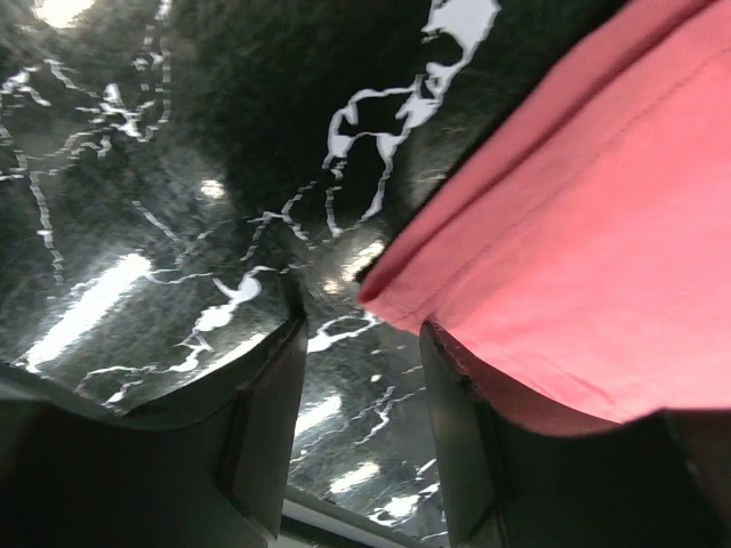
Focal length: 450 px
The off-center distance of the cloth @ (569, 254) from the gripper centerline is 66 millimetres right.
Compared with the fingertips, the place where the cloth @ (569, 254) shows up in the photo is higher.
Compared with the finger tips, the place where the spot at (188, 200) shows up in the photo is higher.
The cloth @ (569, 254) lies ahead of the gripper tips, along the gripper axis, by 16 millimetres.
